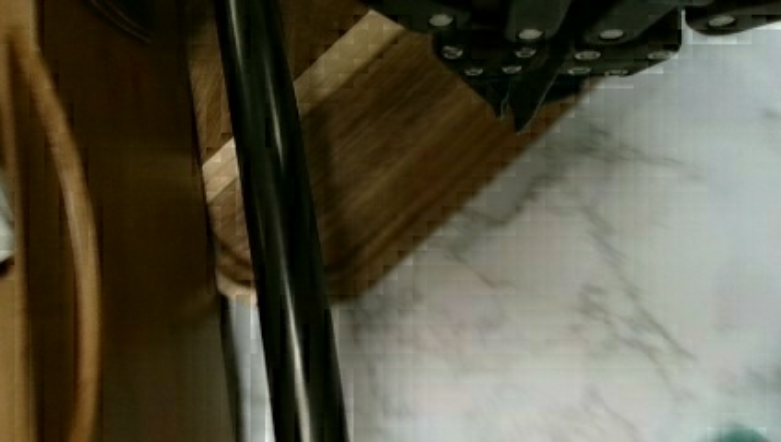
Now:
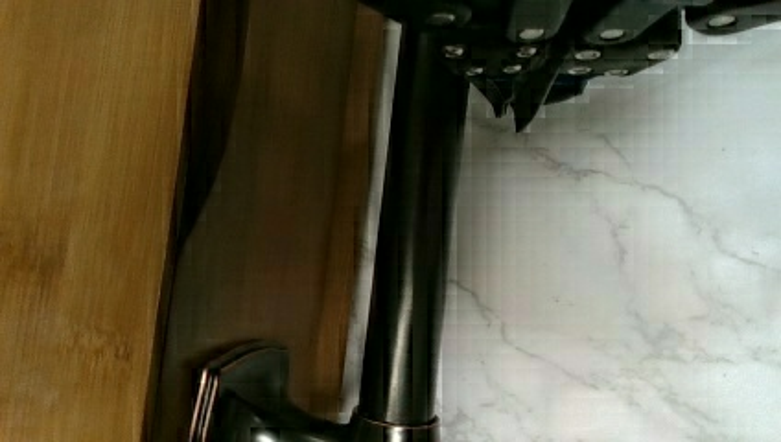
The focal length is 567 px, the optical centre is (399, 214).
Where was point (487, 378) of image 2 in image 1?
out of view
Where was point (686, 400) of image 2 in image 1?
out of view
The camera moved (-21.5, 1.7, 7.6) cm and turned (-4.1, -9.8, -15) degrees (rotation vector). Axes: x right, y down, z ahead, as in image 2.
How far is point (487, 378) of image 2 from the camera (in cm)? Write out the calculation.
Same point in image 1: out of view, so can't triangulate
Depth by eye: about 23.1 cm
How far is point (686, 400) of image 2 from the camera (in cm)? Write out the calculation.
Same point in image 1: out of view, so can't triangulate
Depth by eye: about 20.9 cm
